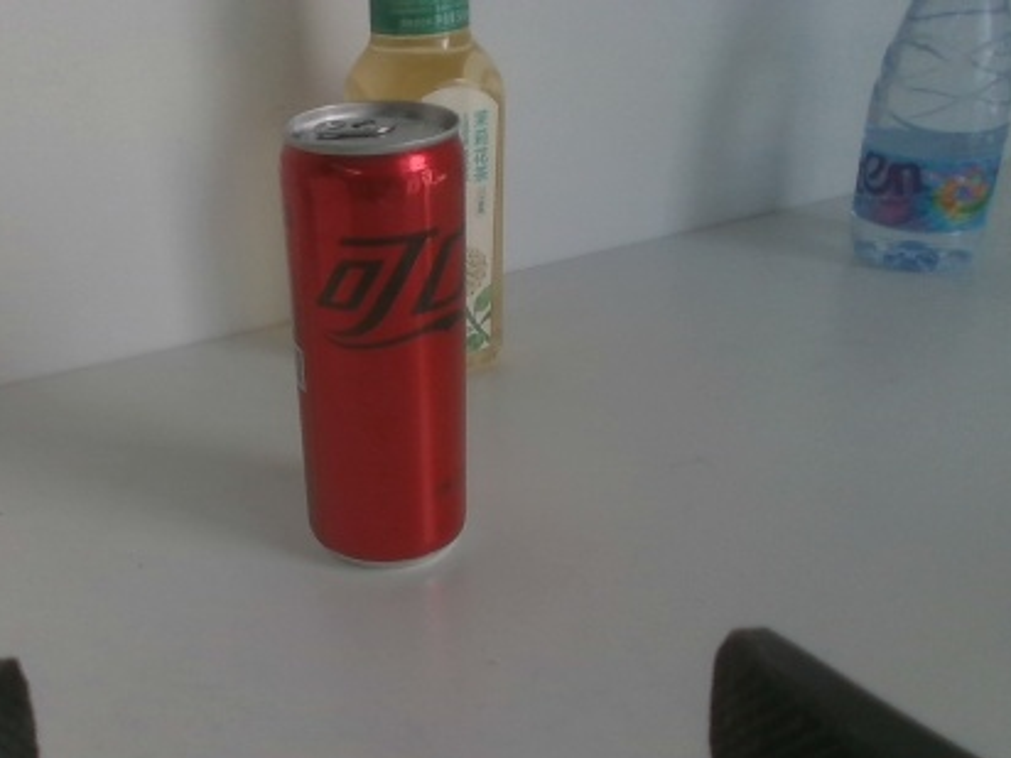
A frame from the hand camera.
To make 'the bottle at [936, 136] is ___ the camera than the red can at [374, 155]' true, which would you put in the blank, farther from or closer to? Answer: farther from
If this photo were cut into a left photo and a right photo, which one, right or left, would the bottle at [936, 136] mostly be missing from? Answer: left
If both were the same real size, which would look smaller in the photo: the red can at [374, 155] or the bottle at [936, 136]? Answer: the bottle
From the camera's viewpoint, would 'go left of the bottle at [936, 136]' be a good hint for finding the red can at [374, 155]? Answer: yes
